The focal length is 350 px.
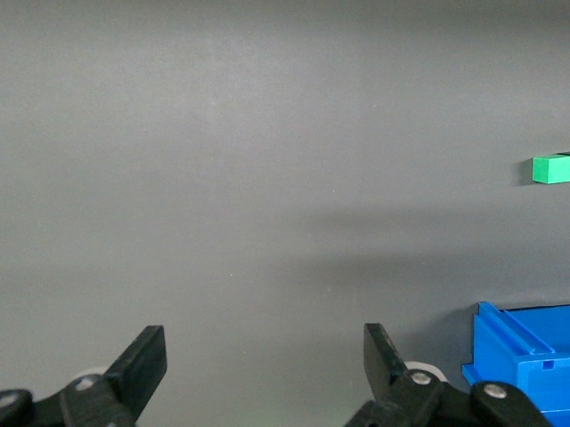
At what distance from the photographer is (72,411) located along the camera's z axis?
0.091 m

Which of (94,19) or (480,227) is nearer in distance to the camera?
(94,19)

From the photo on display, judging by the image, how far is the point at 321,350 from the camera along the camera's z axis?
0.586m

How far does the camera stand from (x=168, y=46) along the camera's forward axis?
1.583ft

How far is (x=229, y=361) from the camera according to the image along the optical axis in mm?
594

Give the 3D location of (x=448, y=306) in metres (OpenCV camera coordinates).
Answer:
(0.264, 0.147, 0.564)

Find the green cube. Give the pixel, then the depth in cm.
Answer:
(552, 170), 48.6 cm

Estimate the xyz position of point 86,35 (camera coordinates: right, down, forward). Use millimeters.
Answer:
(-282, -256, 481)

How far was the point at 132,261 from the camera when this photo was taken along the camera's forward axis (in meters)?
0.556

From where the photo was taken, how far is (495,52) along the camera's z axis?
1.567 ft

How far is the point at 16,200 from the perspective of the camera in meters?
0.536

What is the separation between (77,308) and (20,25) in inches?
17.03

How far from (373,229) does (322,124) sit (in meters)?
0.178

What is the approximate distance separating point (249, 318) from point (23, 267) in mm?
380

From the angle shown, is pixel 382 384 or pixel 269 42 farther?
pixel 269 42

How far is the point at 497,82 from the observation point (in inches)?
19.16

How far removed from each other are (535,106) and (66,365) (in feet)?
2.834

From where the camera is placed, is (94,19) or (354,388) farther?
(354,388)
